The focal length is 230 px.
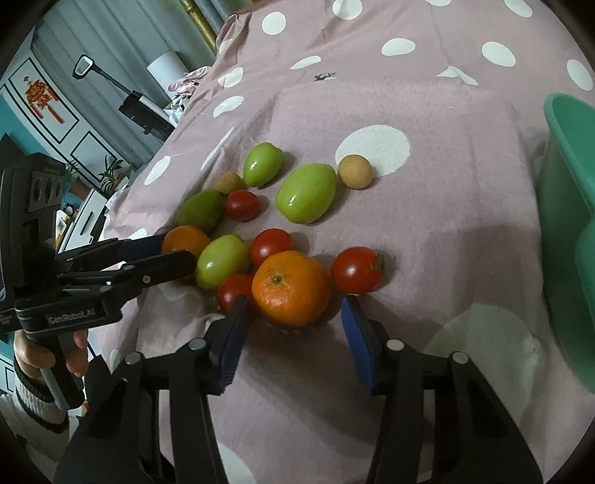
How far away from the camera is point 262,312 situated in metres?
0.11

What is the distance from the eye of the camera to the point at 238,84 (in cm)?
43.3

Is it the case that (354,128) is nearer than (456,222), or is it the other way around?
(456,222)

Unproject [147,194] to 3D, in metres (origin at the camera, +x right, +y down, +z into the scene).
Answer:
(-0.262, -0.083, 0.324)

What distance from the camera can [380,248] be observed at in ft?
0.44

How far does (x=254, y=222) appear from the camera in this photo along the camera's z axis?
0.19 meters

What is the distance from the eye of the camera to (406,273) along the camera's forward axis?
118 millimetres

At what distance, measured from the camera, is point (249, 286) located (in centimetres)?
13.4

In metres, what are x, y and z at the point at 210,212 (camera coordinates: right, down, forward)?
(-0.078, -0.027, 0.190)

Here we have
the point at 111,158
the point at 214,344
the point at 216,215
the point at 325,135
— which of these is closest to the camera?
the point at 214,344

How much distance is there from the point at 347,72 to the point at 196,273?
35.4 centimetres

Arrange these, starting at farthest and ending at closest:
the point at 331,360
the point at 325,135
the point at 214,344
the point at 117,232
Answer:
the point at 117,232 > the point at 325,135 > the point at 331,360 > the point at 214,344

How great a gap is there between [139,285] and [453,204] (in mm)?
200

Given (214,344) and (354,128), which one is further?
(354,128)

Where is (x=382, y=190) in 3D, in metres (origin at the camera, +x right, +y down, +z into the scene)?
(0.061, -0.038, 0.156)

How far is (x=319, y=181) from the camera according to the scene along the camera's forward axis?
14.8 centimetres

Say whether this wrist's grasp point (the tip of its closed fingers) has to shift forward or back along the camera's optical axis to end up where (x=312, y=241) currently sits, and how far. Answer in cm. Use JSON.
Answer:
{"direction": "forward", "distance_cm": 3.0}

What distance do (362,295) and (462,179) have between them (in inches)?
4.03

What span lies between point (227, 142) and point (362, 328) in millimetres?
232

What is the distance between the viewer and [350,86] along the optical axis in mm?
210

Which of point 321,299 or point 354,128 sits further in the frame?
point 354,128

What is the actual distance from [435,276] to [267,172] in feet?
0.52

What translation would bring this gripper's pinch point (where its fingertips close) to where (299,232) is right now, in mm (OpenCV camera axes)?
(-1, -44, 39)

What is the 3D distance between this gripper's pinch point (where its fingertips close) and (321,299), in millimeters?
23

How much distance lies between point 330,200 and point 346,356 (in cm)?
10.0

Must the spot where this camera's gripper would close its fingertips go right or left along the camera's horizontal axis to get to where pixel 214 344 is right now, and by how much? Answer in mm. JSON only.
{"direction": "left", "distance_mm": 32}

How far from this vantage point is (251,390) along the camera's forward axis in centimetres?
10.2
